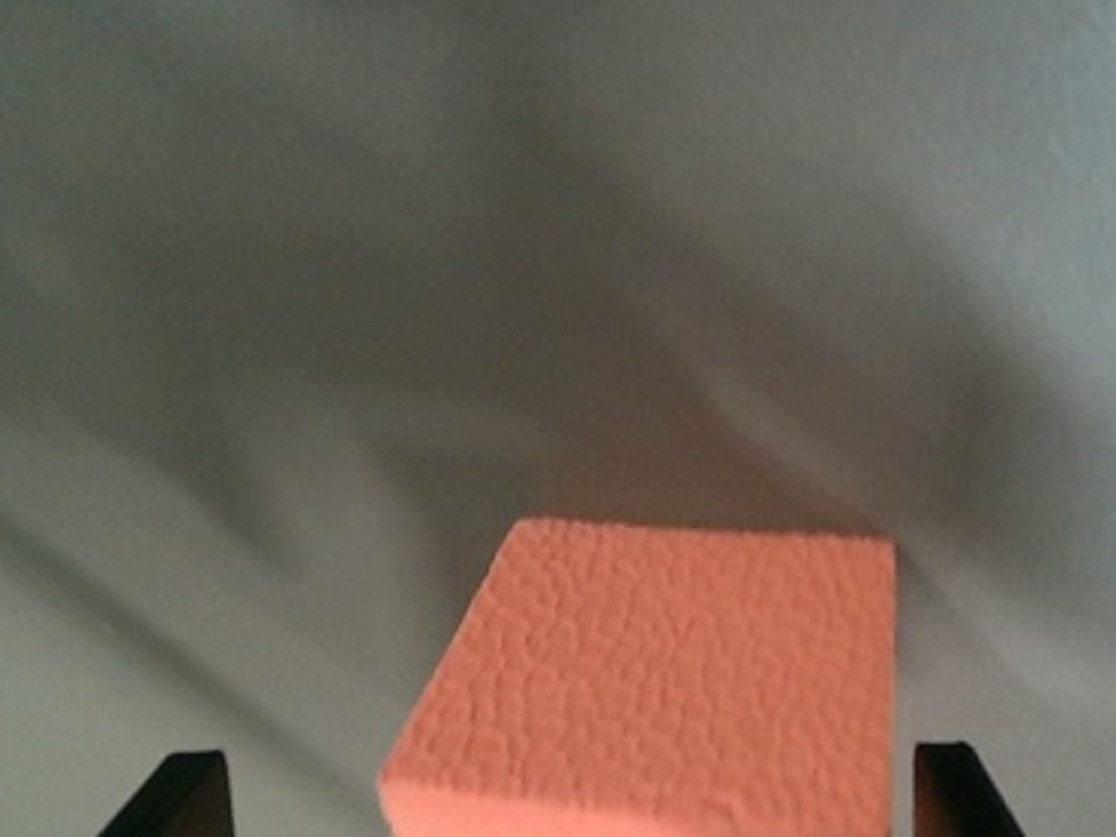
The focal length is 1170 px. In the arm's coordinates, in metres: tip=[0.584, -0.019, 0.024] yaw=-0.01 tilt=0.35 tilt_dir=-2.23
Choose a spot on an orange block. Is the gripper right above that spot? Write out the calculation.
Orange block: pixel (634, 790)
Going straight down, the gripper lands at: (576, 784)
Offset right in the image ≈ 0.014 m
Offset up in the image ≈ 0.021 m
Image right, in the arm's axes = (cos(yaw), sin(yaw)) = (cos(-0.01), sin(-0.01)) = (1.000, -0.010)
Image up, in the arm's axes = (-sin(yaw), cos(yaw)) = (0.010, 1.000)
Move = offset right · image right + offset up · image up = 0.014 · (1.000, -0.010) + 0.021 · (0.010, 1.000) = (0.014, 0.021) m
New position = tip + move = (0.584, -0.019) + (0.014, 0.021) = (0.598, 0.002) m
Length of the move = √(0.014² + 0.021²) = 0.025 m
Lined up (within 0.02 m)? 0.025 ≥ 0.02, so no
